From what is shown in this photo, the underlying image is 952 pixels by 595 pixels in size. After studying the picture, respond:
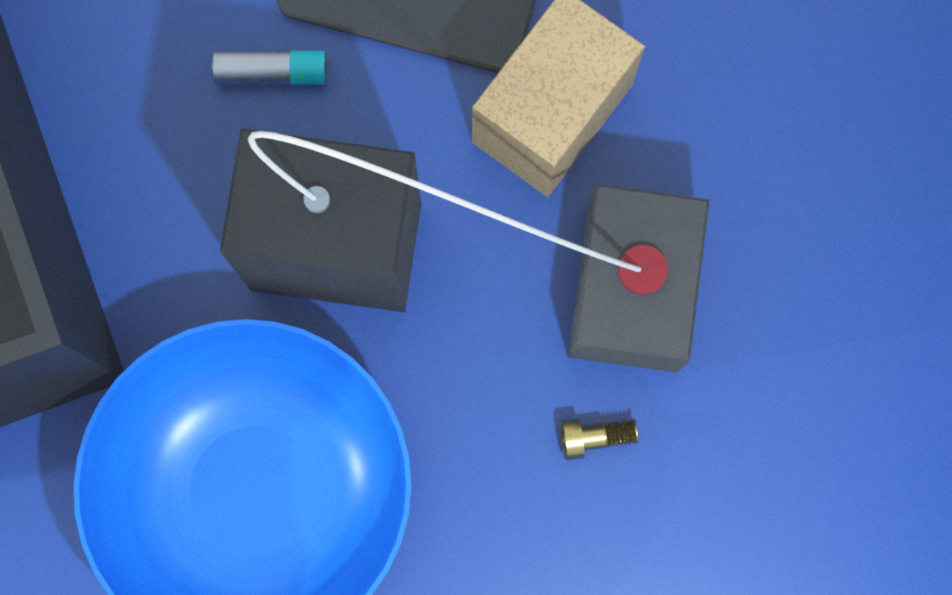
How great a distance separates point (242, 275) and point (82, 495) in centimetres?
15.7

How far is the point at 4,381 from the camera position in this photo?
0.917 metres

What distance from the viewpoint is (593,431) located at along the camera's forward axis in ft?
3.356

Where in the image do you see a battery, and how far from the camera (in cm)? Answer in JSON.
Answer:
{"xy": [269, 68], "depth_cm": 105.8}

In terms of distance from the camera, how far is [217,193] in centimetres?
106.6

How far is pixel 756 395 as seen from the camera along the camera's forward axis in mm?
1046

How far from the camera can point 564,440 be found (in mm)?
1018

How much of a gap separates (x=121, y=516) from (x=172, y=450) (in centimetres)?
5.1

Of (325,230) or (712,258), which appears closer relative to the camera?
(325,230)

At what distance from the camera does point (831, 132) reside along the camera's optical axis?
3.522ft

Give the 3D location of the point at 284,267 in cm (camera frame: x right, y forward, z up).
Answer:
(-10.7, 94.7, 1.7)

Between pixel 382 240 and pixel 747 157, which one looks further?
pixel 747 157

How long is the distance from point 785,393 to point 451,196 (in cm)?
30.5

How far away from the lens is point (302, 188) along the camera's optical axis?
905 millimetres

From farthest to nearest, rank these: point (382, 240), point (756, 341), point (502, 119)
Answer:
point (756, 341), point (502, 119), point (382, 240)

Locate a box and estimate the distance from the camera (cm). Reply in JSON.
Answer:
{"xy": [555, 93], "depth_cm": 99.0}

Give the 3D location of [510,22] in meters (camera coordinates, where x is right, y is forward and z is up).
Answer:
(0.022, 1.076, 0.175)

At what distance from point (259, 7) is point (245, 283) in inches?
7.37

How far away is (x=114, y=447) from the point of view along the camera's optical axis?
100.9 cm
